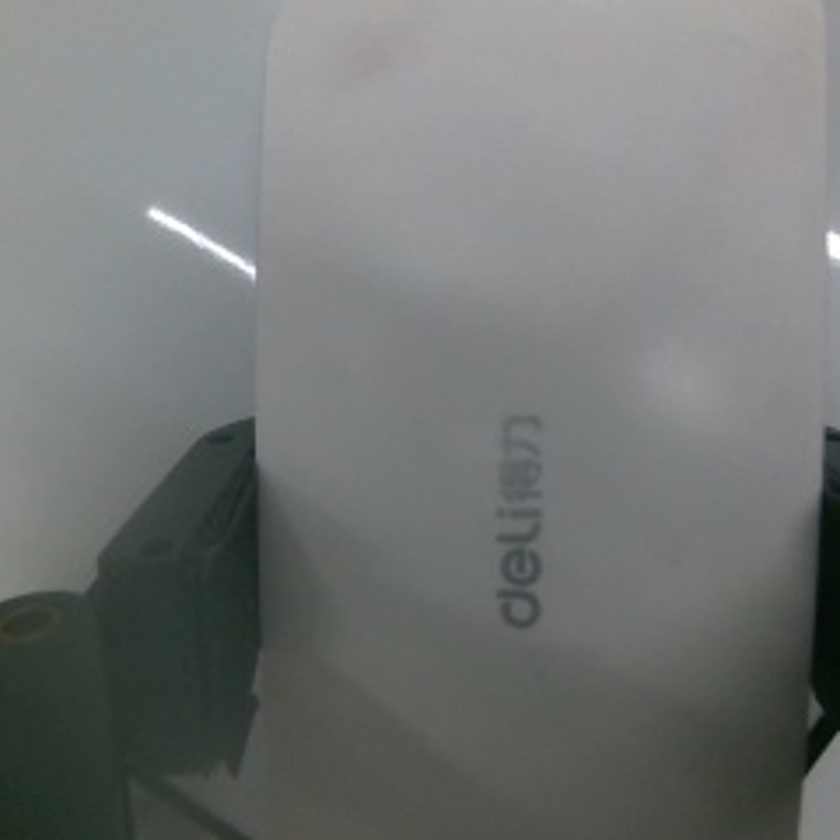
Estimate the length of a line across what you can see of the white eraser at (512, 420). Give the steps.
Physical span ~ 6.2 cm
Edge pixels: (260, 420), (820, 420)
Span in the image = 820 - 260 = 560 px
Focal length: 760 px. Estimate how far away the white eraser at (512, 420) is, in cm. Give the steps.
Distance = focal length * physical span / span in the image = 760 * 6.2 / 560 = 8.4 cm
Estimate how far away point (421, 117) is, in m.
0.09
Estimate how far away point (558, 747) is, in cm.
8.5
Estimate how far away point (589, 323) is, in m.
0.08
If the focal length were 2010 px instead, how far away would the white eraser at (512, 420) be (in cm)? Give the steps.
Distance = focal length * physical span / span in the image = 2010 * 6.2 / 560 = 22.3 cm
